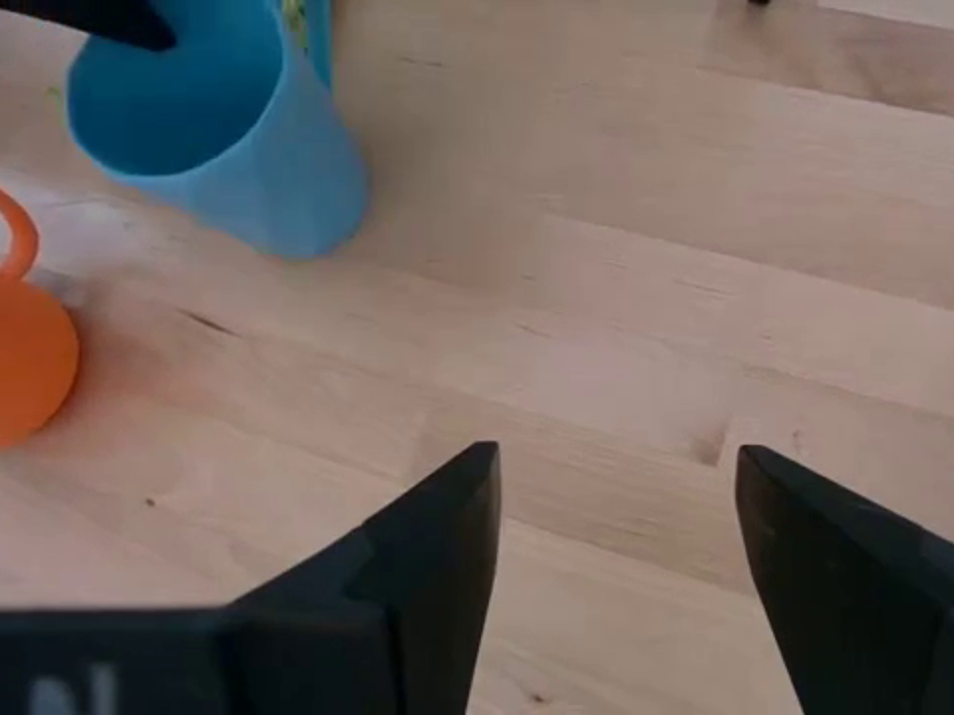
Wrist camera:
Query: So is the blue mug located at x=203, y=120 left of the fingers, or right of them?
Result: I'd say left.
Query: What left-right shift would put the TCP in line with the handle located at x=22, y=251, in meters?
Result: Looks like 0.277 metres left.
Query: how far left or right do the fingers have to go to be in line with the orange mug located at x=4, y=338
Report lengths in meters.
Result: Roughly 0.258 metres left.
